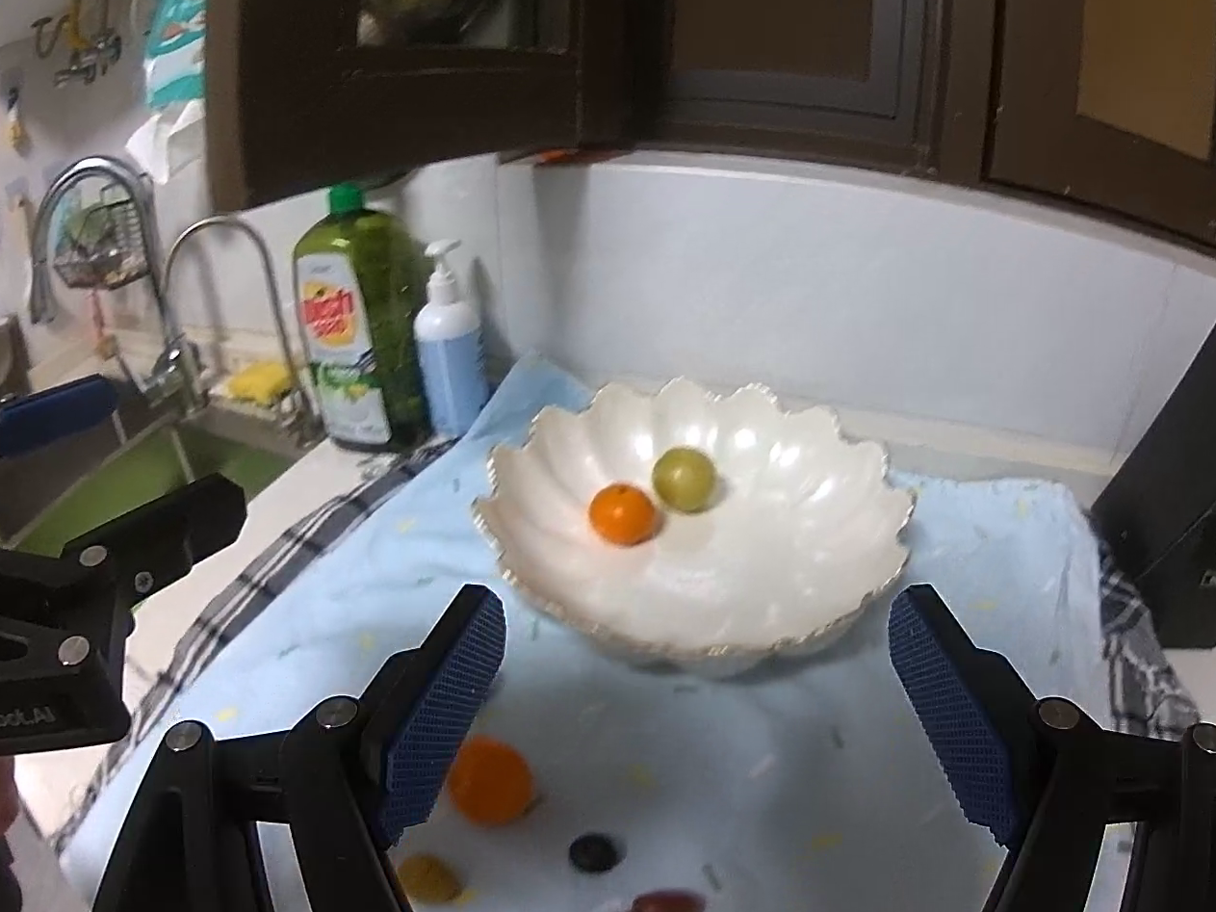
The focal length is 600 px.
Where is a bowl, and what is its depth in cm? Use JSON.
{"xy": [783, 494], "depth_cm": 45.7}
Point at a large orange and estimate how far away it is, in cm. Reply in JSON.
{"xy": [490, 779], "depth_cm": 22.4}
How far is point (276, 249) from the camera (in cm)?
55.3
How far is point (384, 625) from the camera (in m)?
0.331
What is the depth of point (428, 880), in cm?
18.5
